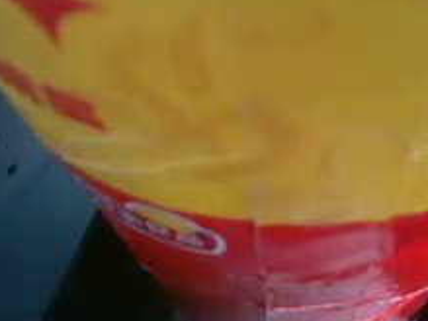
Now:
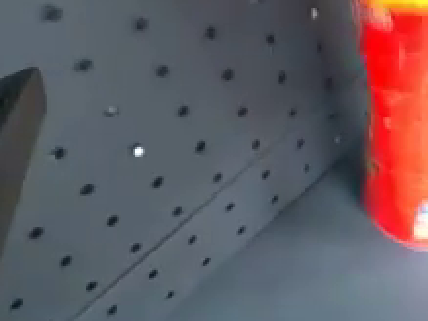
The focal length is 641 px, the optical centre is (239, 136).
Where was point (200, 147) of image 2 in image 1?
out of view
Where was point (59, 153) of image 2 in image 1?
out of view
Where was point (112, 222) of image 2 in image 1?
out of view
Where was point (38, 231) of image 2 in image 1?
out of view
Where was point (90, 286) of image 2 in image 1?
out of view
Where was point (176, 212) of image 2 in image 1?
out of view
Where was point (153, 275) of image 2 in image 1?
out of view
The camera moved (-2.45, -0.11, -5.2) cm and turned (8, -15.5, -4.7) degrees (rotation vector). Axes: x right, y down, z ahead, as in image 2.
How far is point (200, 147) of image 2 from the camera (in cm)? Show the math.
In image 1: out of view, so can't triangulate
Depth ≈ 28.3 cm
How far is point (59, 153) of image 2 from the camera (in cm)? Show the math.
In image 1: out of view, so can't triangulate
Depth ≈ 23.0 cm
